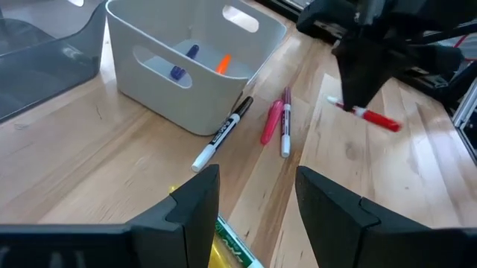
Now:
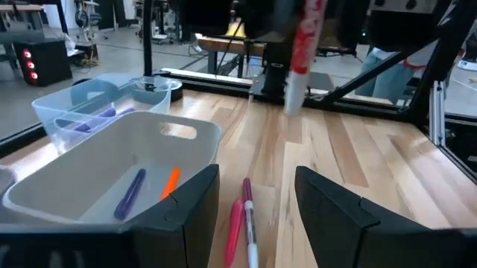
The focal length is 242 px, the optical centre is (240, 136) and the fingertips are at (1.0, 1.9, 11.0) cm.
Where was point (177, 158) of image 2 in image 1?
[231, 47]
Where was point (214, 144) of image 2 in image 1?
[273, 45]
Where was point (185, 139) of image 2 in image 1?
[245, 30]
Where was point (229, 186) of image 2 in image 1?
[269, 89]
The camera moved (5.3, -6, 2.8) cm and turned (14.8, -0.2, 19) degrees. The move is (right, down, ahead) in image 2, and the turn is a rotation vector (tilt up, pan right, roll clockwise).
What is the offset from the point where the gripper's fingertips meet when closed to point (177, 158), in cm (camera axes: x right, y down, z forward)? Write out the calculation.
In image 1: (231, 47)
Lens distortion: small
Without the rotation = (231, 47) rotated by (-14.8, 0.2, -19) degrees = (215, 119)
Shift in y = 119 − 158 = -39 px
Pixels from centre = 119 − 136 = -17 px
Depth = (focal length × move down − pixels from centre × move ahead) / shift = (242 × (-6) − (-17) × 2.8) / (-39) = (-1452 − (-47.6)) / (-39) = -1404.4 / (-39) = 36.0 cm
Right of the camera = (x − centre x) × depth / focal length = (177 − 240) × 36.0 / 242 = -9.4 cm
Down from the camera = (y − centre y) × depth / focal length = (158 − 136) × 36.0 / 242 = 3.3 cm
From the fingertips = (right, down, depth) − fingertips = (-9.4, 3.3, 36.0) − (1.0, 1.9, 11.0) = (-10.4, 1.4, 25.0) cm
Between the fingers? no
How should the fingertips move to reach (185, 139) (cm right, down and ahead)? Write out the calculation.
In image 1: (245, 30)
Lens distortion: small
Without the rotation = (245, 30) rotated by (-14.8, 0.2, -19) degrees = (223, 101)
Shift in x = 223 − 185 = 38 px
Pixels from centre = 223 − 240 = -17 px
Depth = (focal length × move right − pixels from centre × move ahead) / shift = (242 × 5.3 − (-17) × 2.8) / 38 = (1282.6 − (-47.6)) / 38 = 1330.2 / 38 = 35.0 cm
Right of the camera = (x − centre x) × depth / focal length = (185 − 240) × 35.0 / 242 = -8.0 cm
Down from the camera = (y − centre y) × depth / focal length = (139 − 136) × 35.0 / 242 = 0.4 cm
From the fingertips = (right, down, depth) − fingertips = (-8.0, 0.4, 35.0) − (1.0, 1.9, 11.0) = (-9.0, -1.5, 24.0) cm
Between the fingers? no
